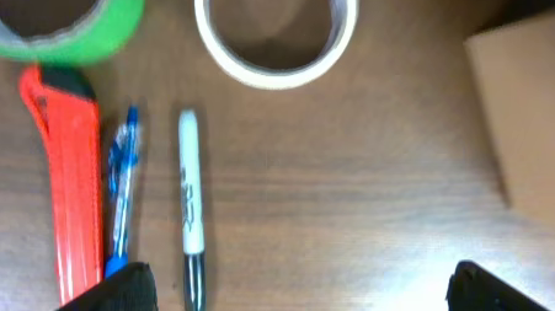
With the white tape roll seen at x=277, y=4 as the reference, the black marker seen at x=191, y=213 lies to the left in the picture.
The horizontal direction the white tape roll seen at x=277, y=4 must move in the image to reach the blue pen seen at x=122, y=194 is left.
The black marker seen at x=191, y=213 is placed, relative to the orange cutter seen at x=65, y=188, to the right in this shot.
Looking at the image, the white tape roll seen at x=277, y=4 is positioned relative to the blue pen seen at x=122, y=194 in this vertical direction: up.
